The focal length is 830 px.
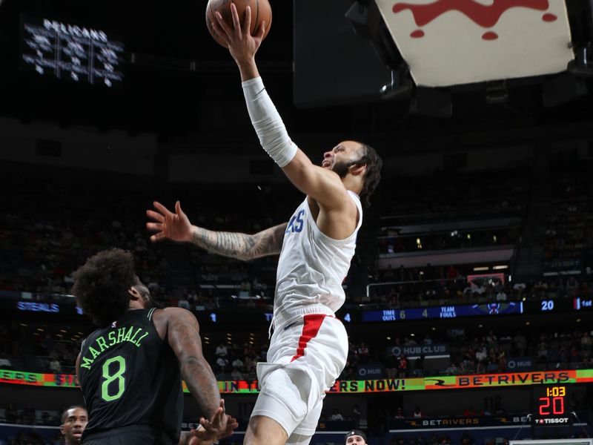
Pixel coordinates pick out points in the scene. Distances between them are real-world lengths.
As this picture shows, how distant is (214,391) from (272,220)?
26.5 metres

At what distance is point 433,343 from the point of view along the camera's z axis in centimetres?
2509

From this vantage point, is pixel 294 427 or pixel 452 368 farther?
pixel 452 368

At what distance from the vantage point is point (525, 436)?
69.0 ft

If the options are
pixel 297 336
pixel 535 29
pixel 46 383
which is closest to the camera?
pixel 297 336

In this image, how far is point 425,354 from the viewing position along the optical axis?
24.4 meters

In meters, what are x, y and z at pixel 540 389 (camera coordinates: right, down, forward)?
(4.63, 3.17, 15.73)

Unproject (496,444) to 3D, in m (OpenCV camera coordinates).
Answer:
(5.11, 5.68, 21.16)

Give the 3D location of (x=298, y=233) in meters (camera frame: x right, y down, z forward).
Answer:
(0.01, 0.06, 4.37)

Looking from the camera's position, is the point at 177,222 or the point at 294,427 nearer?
the point at 294,427

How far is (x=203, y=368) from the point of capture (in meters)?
3.51

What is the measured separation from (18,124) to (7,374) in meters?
10.2

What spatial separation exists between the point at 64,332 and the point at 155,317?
23460mm

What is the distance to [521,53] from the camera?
5.22m

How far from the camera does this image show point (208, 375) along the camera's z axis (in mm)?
3508

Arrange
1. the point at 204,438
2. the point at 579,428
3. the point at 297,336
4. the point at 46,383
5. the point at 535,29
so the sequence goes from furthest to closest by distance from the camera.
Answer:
the point at 46,383 → the point at 579,428 → the point at 535,29 → the point at 297,336 → the point at 204,438

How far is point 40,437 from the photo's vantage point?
21.0m

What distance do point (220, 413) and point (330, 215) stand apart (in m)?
1.26

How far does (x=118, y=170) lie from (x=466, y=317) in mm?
13684

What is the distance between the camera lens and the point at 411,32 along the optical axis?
5.10 meters

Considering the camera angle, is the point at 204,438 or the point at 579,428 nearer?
the point at 204,438

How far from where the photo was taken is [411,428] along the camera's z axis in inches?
873

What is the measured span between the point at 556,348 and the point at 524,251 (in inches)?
171
